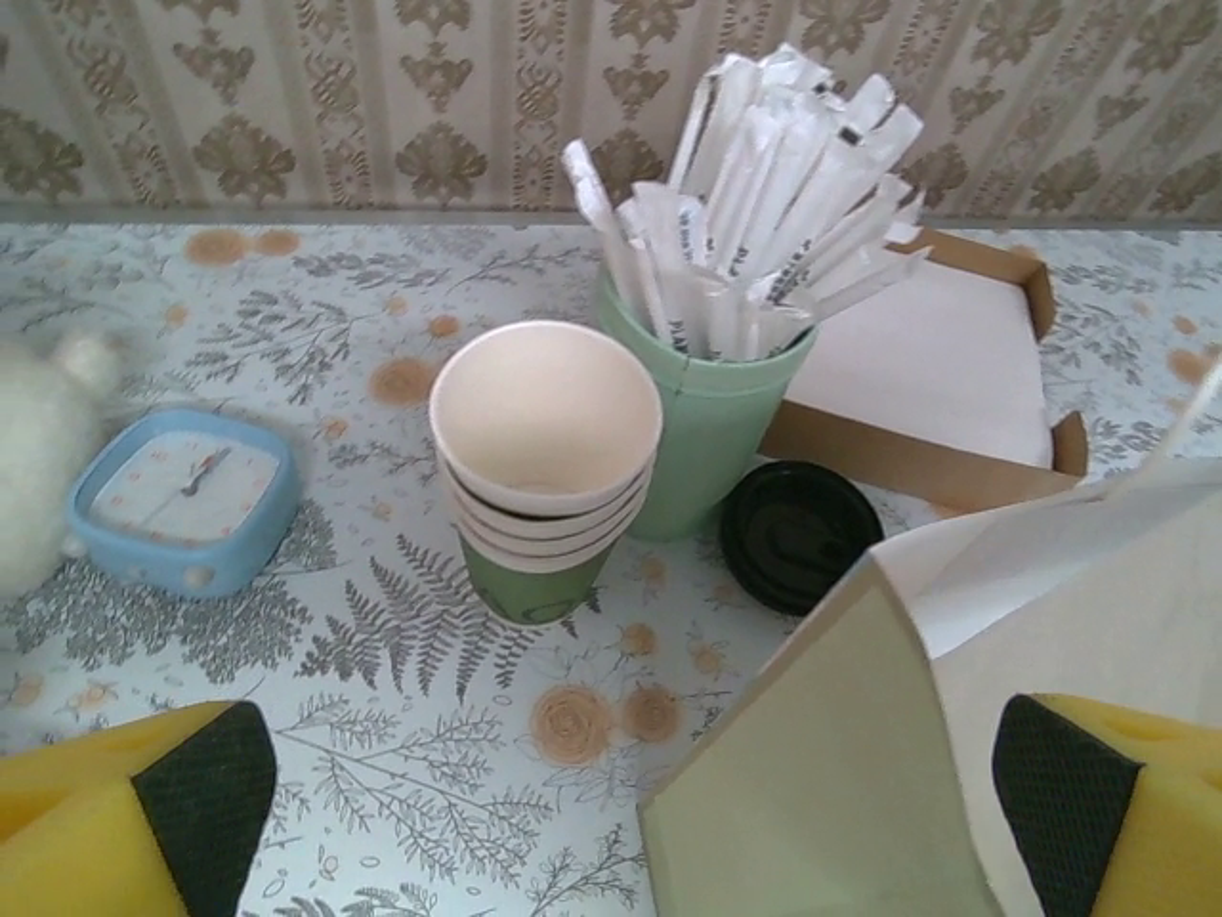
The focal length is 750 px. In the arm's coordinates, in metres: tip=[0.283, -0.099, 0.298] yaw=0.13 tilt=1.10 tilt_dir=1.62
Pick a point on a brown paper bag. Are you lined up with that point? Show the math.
Brown paper bag: at (846, 730)
Going straight down, the gripper lands: below the picture
Gap right in the picture ≈ 0.054 m
Gap up in the picture ≈ 0.017 m
Picture right, in the arm's axes = (cos(yaw), sin(yaw)) = (cos(0.13), sin(0.13)) = (0.992, 0.130)
Picture up, in the arm's axes = (-sin(yaw), cos(yaw)) = (-0.130, 0.992)
Move = gap right · picture right + gap up · picture up = 0.054 · (0.992, 0.130) + 0.017 · (-0.130, 0.992) = (0.051, 0.024) m
Goal = tip + move = (0.283, -0.099) + (0.051, 0.024) = (0.334, -0.075) m
Length of the move = √(0.051² + 0.024²) = 0.056 m
Lined up (within 0.02 m)? 0.056 ≥ 0.02, so no
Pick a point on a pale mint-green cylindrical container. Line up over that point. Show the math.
Pale mint-green cylindrical container: at (718, 405)
Going straight down, the gripper lands: below the picture
Gap right in the picture ≈ 0.067 m
Gap up in the picture ≈ 0.191 m
Picture right, in the arm's axes = (cos(yaw), sin(yaw)) = (cos(0.13), sin(0.13)) = (0.992, 0.130)
Picture up, in the arm's axes = (-sin(yaw), cos(yaw)) = (-0.130, 0.992)
Move = gap right · picture right + gap up · picture up = 0.067 · (0.992, 0.130) + 0.191 · (-0.130, 0.992) = (0.042, 0.198) m
Goal = tip + move = (0.283, -0.099) + (0.042, 0.198) = (0.325, 0.099) m
Length of the move = √(0.042² + 0.198²) = 0.202 m
Already lined up (within 0.02 m)? 0.202 ≥ 0.02, so no
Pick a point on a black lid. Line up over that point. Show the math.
Black lid: at (799, 524)
Going straight down, the gripper lands: below the picture
Gap right in the picture ≈ 0.145 m
Gap up in the picture ≈ 0.201 m
Picture right, in the arm's axes = (cos(yaw), sin(yaw)) = (cos(0.13), sin(0.13)) = (0.992, 0.130)
Picture up, in the arm's axes = (-sin(yaw), cos(yaw)) = (-0.130, 0.992)
Move = gap right · picture right + gap up · picture up = 0.145 · (0.992, 0.130) + 0.201 · (-0.130, 0.992) = (0.118, 0.218) m
Goal = tip + move = (0.283, -0.099) + (0.118, 0.218) = (0.401, 0.119) m
Length of the move = √(0.118² + 0.218²) = 0.248 m
Already lined up (within 0.02 m)? 0.248 ≥ 0.02, so no
